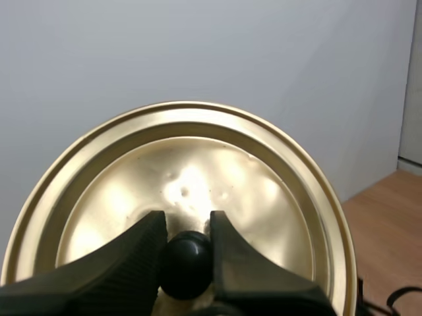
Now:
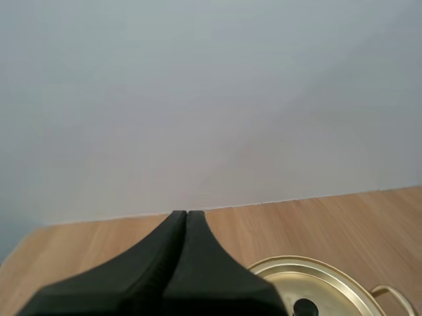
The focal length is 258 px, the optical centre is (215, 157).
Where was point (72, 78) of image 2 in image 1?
out of view
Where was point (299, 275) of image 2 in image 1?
out of view
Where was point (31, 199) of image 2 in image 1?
out of view
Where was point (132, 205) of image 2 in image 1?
out of view
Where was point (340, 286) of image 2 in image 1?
out of view
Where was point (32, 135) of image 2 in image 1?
out of view
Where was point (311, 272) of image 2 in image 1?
out of view
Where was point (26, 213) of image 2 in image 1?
out of view
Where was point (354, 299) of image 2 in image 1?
out of view
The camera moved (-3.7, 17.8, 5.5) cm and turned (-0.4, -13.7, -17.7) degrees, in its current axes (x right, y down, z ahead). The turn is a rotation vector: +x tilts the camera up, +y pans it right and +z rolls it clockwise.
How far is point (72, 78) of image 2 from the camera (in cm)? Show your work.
Match in image 1: out of view, so can't triangulate
Estimated depth ≈ 39.1 cm
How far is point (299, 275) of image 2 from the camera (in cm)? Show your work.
Match in image 1: out of view, so can't triangulate
Estimated depth ≈ 31.3 cm
